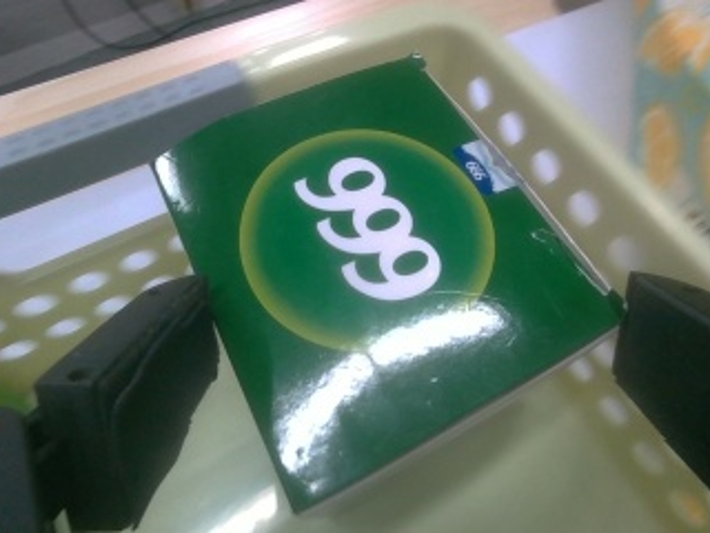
depth to the green box at (376,292) ... 96 mm
far object the spot at (544,449) vs the spot at (460,114) ... the spot at (544,449)
camera depth of the spot at (671,154) ... 150 mm
the spot at (438,240) depth (from camera) ... 101 mm
point-to-point distance the spot at (27,156)–the green box at (376,292) ... 83 mm
